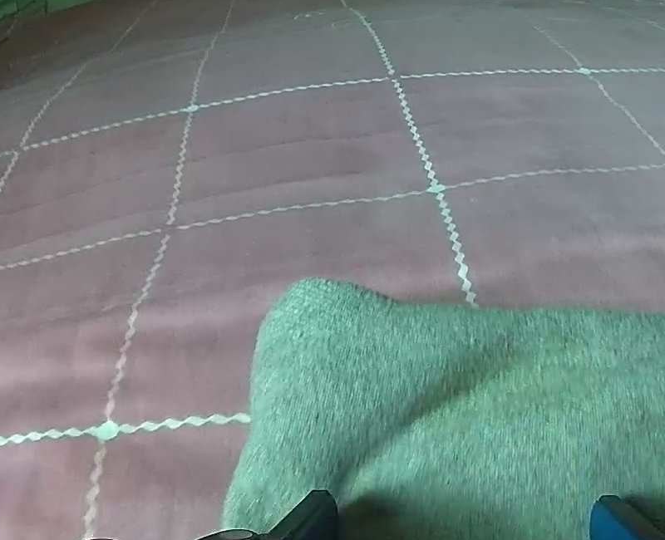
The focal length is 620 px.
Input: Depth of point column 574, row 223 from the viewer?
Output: Roughly 313 millimetres from the viewpoint.
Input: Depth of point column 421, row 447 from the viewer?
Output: Roughly 173 millimetres from the viewpoint.
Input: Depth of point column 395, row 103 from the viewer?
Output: Roughly 460 millimetres from the viewpoint.
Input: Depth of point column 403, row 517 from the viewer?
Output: Roughly 159 millimetres from the viewpoint.
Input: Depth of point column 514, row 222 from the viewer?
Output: Roughly 321 millimetres from the viewpoint.
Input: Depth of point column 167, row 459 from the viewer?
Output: Roughly 222 millimetres from the viewpoint.
